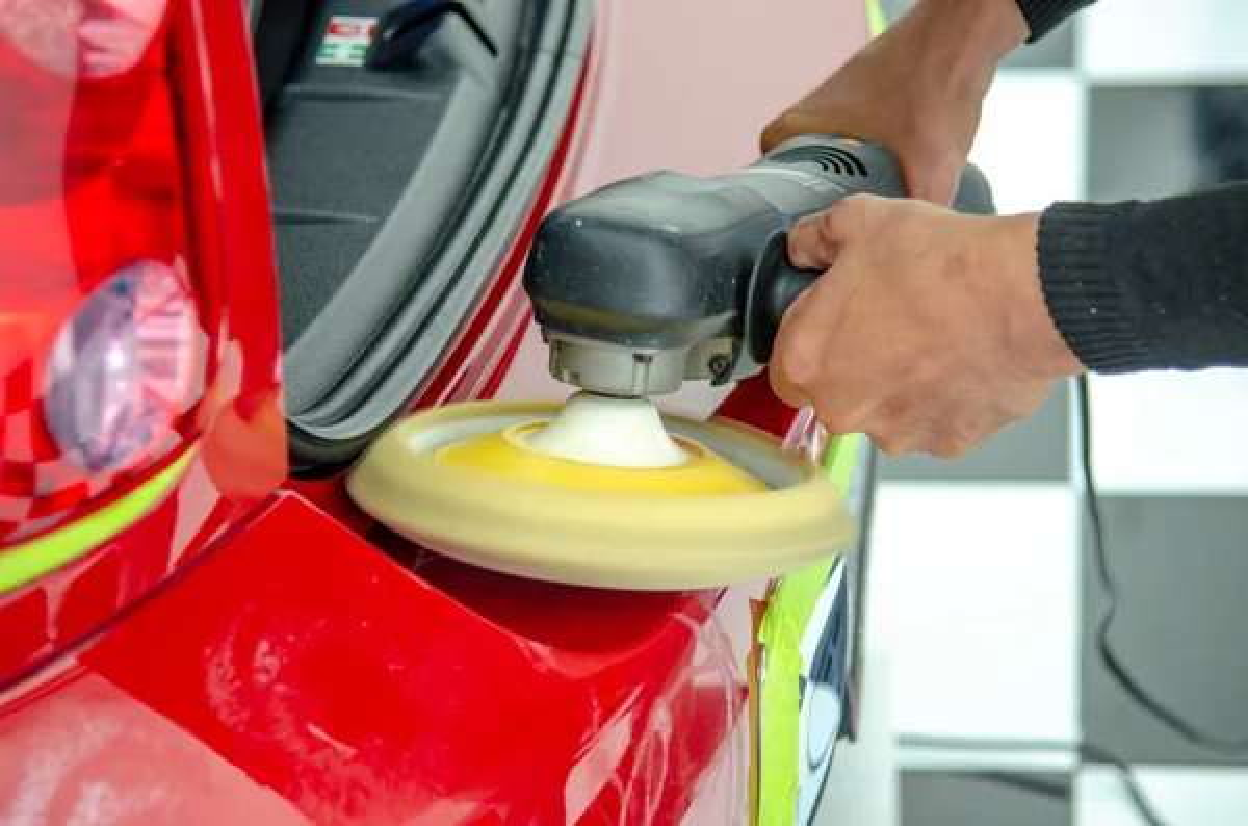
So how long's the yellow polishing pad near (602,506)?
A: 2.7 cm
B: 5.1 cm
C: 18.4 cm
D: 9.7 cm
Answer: C
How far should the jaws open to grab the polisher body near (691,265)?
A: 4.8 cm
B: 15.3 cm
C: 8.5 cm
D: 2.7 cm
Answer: C
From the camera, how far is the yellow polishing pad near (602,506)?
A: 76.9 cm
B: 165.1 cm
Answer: A
